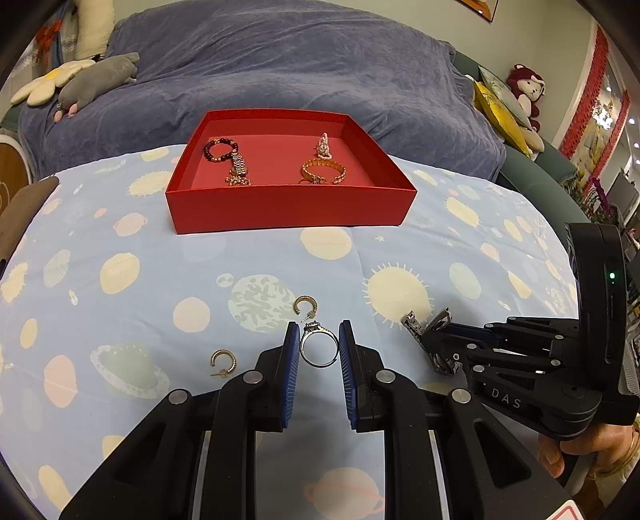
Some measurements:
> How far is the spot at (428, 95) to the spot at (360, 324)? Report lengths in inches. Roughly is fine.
Close to 49 inches.
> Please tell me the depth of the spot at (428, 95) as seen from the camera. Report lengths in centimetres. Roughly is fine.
91 centimetres.
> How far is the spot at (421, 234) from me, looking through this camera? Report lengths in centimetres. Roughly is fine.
27 centimetres from the camera.
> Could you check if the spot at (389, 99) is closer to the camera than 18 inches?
nope
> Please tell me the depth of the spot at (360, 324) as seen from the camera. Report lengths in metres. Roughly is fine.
The spot at (360, 324) sits about 0.19 metres away.
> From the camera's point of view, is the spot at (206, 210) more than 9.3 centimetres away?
yep
